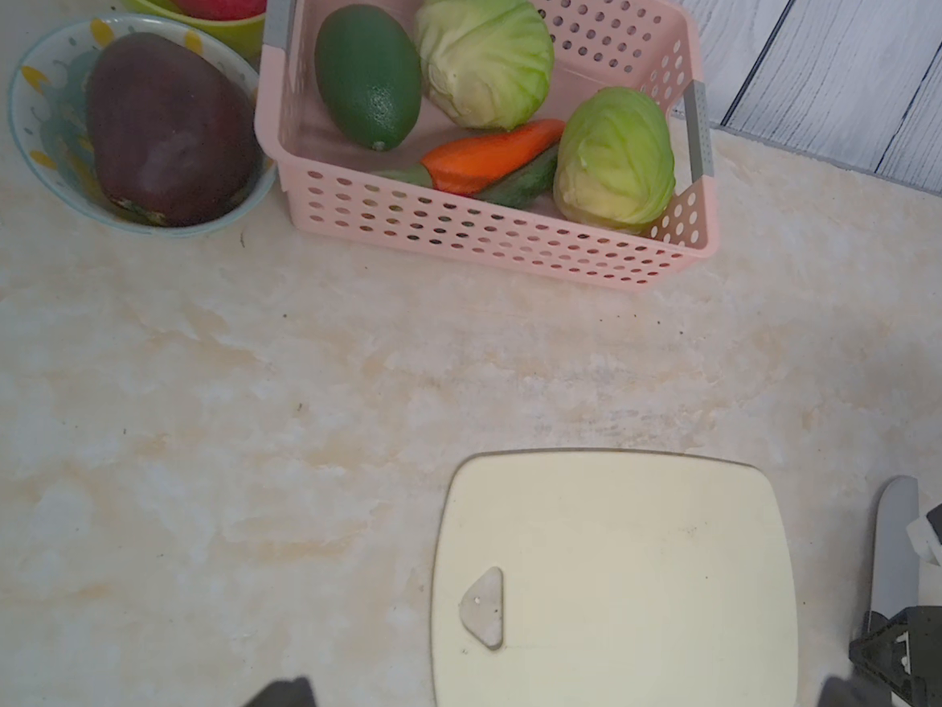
Could you tell me the side and height adjustment to line the gripper up with the patterned bowl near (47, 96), in cm? No need to be exact. Answer in a sentence.
Getting the TCP in line with the patterned bowl takes 25cm left and 8cm up.
How much more forward travel do the fingers need to be level with the cutting board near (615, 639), in cm? No need to be exact. Answer in a sentence.
The gripper's remaining advance to be level with the cutting board is 19cm.
remaining end effector advance to the patterned bowl, in cm? No need to be exact. Answer in a sentence.
Ignoring sideways offset, the patterned bowl is ahead of the fingertips along the approach axis by 24cm.
You're trying to reach the cutting board. Move left or right? Answer in a sentence.
To reach the cutting board, the hand has to go right.
